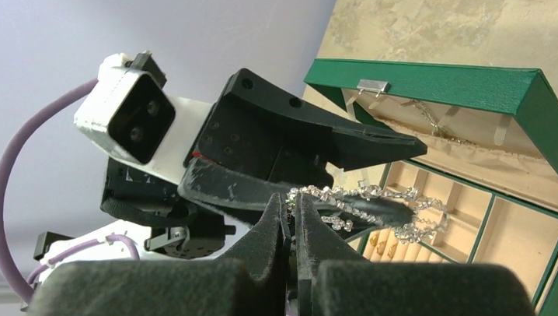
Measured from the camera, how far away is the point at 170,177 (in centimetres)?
20.7

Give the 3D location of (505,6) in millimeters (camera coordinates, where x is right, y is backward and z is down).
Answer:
(284, -409, -190)

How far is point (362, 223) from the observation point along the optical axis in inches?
7.00

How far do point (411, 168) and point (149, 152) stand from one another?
342mm

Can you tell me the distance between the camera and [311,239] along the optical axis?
0.296ft

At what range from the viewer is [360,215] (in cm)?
17.1

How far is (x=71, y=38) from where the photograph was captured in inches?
23.74

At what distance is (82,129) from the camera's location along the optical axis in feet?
0.61

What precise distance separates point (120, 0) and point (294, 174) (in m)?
0.56

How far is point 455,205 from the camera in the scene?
0.38 meters

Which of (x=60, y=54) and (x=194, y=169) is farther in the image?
(x=60, y=54)

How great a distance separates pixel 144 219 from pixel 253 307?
0.25 meters

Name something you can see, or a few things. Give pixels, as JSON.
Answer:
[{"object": "silver chain", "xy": [346, 205]}]

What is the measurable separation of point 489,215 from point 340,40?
489 millimetres

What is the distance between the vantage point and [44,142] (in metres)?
0.65

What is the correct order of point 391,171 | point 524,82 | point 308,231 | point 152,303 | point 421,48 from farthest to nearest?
point 421,48 > point 391,171 > point 524,82 > point 308,231 > point 152,303

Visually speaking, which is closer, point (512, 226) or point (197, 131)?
point (197, 131)

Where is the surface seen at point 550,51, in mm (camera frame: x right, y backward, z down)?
(300, -357, -117)
